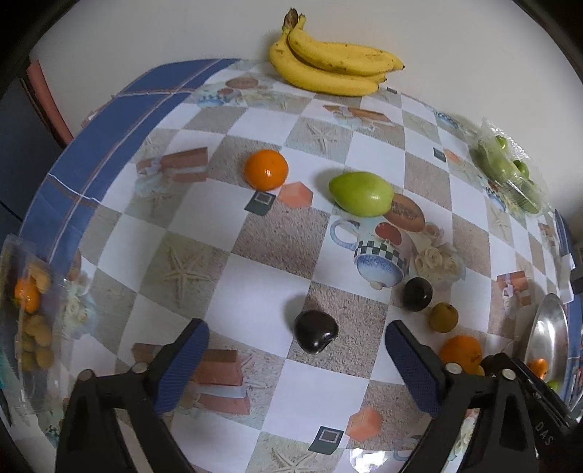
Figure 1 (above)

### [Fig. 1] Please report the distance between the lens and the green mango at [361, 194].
6.5 inches

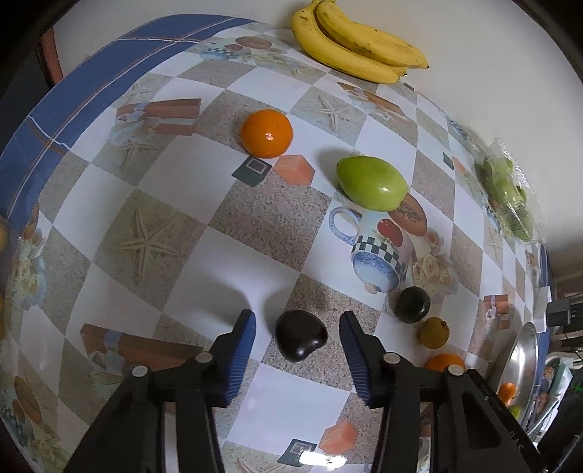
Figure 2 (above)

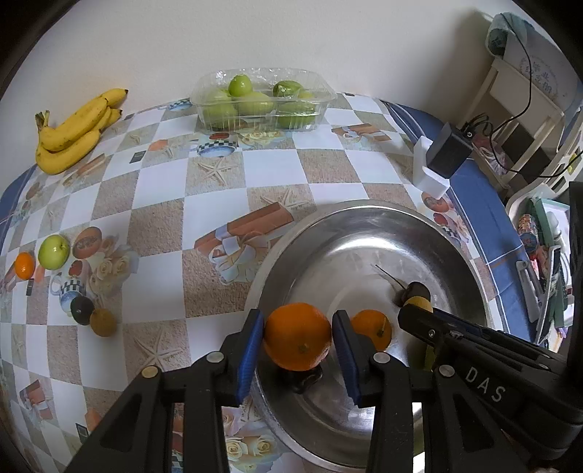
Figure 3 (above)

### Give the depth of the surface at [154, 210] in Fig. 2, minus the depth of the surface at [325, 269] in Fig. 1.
-1.9 inches

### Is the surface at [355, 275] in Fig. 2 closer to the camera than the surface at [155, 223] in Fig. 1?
yep

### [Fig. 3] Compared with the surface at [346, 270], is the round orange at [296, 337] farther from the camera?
nope

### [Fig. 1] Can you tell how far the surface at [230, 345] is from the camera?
5.9 inches

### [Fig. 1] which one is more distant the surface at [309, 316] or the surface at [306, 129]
the surface at [306, 129]

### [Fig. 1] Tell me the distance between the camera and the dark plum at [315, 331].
5.4 inches

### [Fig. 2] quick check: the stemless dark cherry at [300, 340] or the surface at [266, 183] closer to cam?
the stemless dark cherry at [300, 340]

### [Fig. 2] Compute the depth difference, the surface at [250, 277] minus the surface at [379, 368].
2.5 inches

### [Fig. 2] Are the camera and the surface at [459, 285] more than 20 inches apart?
nope

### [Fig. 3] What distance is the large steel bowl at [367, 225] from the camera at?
8.1 inches

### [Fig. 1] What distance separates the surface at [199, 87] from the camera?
10.3 inches

